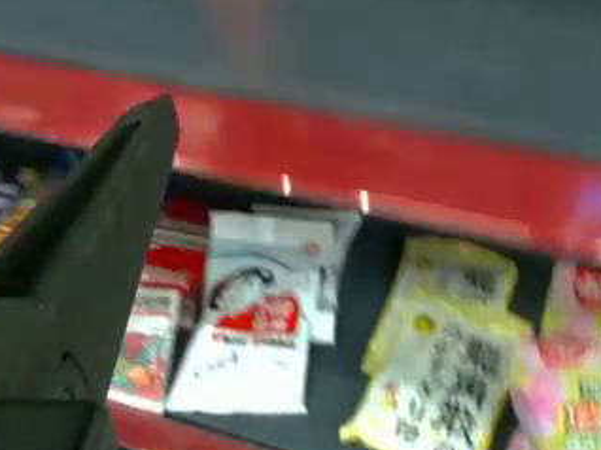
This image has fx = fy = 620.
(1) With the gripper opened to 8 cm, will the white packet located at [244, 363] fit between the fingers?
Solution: no
